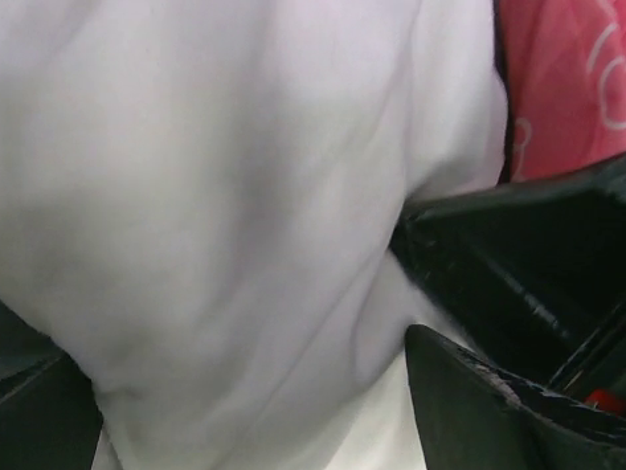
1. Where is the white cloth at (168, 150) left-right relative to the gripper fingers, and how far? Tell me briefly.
Close to 18 mm to the left.
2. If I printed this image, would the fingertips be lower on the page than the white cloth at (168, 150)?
Yes.
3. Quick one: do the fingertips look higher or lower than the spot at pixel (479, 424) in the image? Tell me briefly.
The fingertips are higher in the image.
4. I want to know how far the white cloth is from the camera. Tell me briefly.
Roughly 110 mm from the viewpoint.
